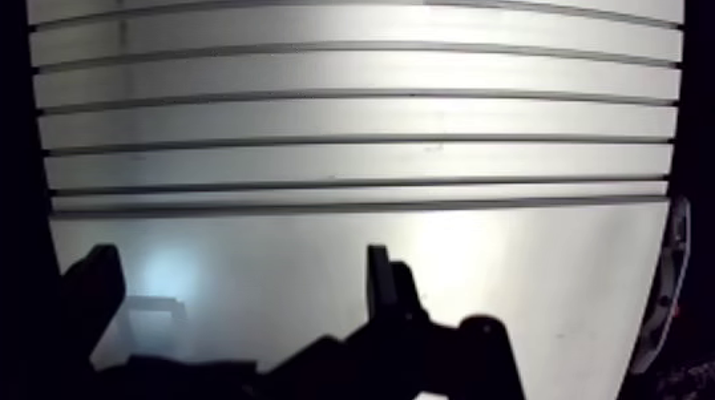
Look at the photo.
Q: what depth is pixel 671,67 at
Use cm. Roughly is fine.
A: 55 centimeters
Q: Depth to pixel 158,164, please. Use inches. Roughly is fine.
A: 21 inches
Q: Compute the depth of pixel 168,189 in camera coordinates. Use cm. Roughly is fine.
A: 55 centimeters
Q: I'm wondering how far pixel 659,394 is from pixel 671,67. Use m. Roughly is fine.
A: 1.93 meters
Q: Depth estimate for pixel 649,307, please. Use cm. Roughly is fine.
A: 66 centimeters
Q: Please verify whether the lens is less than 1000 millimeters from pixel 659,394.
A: no
